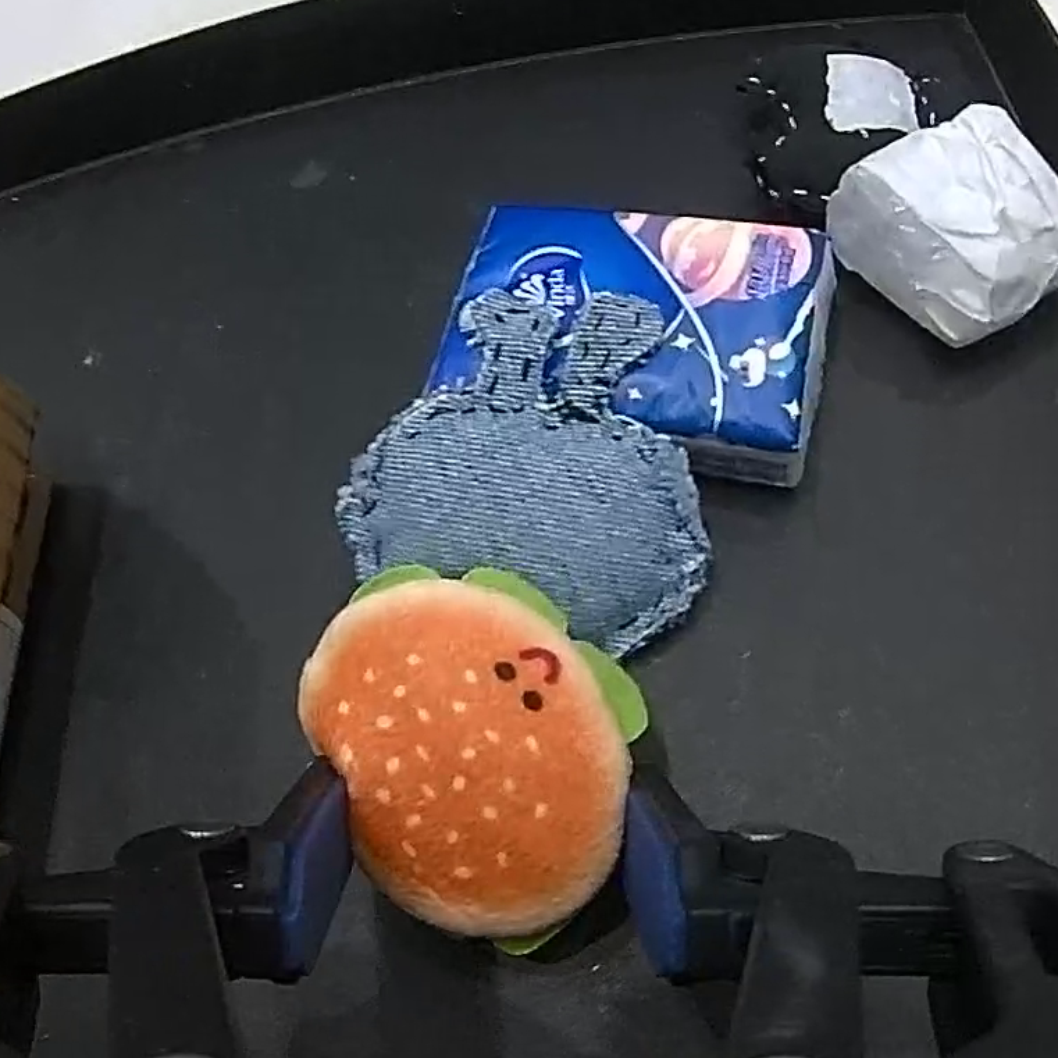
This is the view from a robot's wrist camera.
Can I get the width of the burger plush at (478, 737)?
Answer: Probably around 2.0 in.
closer one? the blue tissue pack / the burger plush at (478, 737)
Answer: The burger plush, I think.
What is the true 3D distance from the burger plush at (478, 737) to the small blue-grey plush at (510, 474)?
Answer: Straight line: 2.4 in.
Q: distance between the blue tissue pack at (741, 292) and the black tray at (1012, 612)?
Answer: They're about 3.1 in apart.
